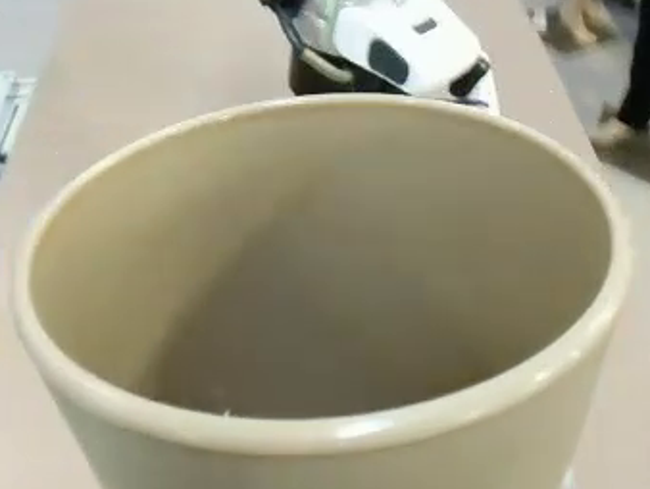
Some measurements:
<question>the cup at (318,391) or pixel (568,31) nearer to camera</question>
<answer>cup at (318,391)</answer>
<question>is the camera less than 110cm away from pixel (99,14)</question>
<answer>yes</answer>
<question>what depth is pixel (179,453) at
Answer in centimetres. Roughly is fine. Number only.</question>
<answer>6</answer>
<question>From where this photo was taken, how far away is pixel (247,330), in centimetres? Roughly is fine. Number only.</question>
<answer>14</answer>
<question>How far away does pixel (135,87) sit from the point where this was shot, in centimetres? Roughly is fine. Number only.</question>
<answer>69</answer>
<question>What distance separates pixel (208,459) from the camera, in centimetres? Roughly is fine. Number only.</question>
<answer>6</answer>
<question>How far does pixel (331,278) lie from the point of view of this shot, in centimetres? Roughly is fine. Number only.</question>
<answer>14</answer>
